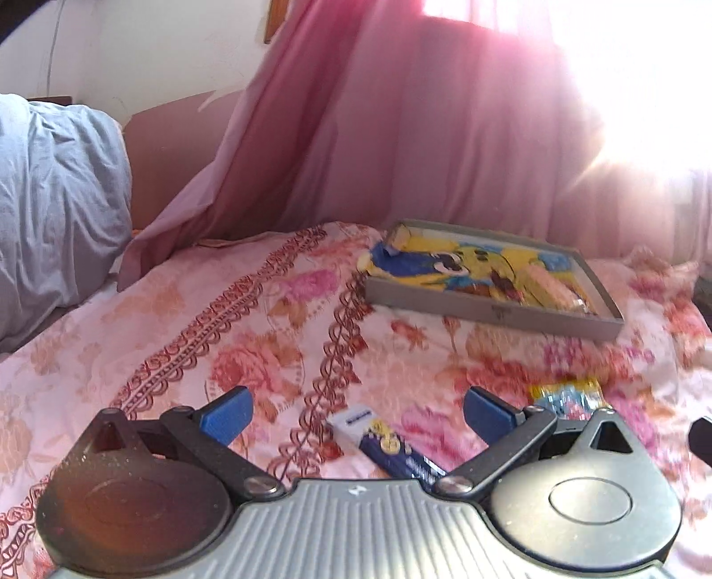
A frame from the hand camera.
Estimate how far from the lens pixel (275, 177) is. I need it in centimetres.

65.0 cm

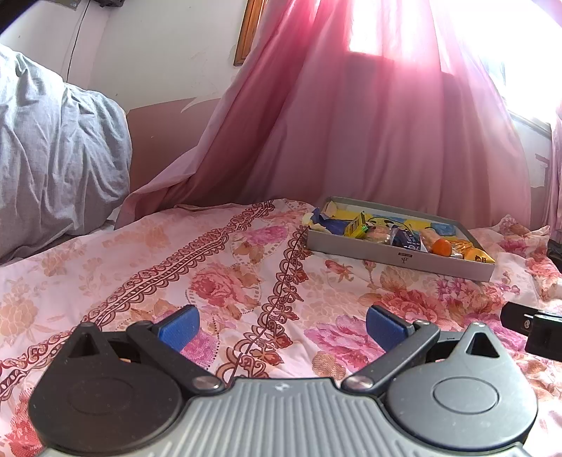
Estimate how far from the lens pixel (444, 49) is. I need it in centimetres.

53.7 cm

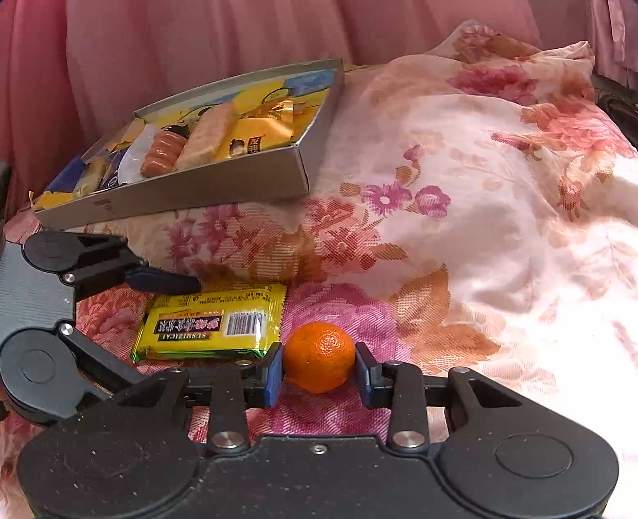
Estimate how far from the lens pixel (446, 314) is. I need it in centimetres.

16.3 cm

